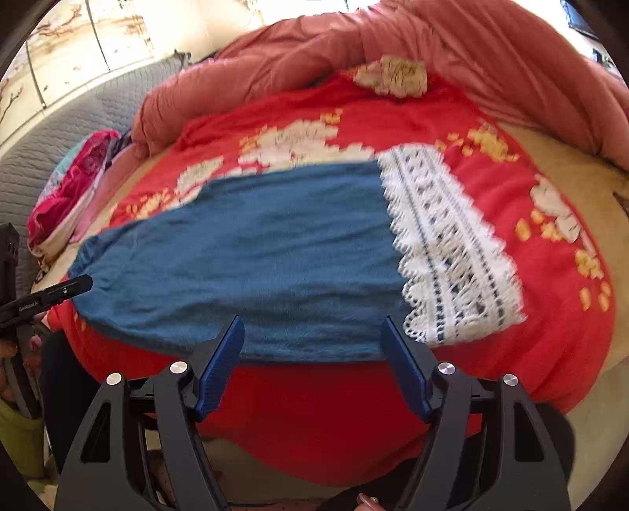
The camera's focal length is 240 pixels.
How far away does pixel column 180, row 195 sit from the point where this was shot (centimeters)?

36.2 cm.

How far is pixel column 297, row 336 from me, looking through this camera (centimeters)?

13.4 cm.

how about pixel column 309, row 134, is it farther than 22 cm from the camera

Yes.

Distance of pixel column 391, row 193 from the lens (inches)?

7.4 in.

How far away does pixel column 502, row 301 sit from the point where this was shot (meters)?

0.091 m.

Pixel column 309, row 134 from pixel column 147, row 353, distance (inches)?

15.3 in.

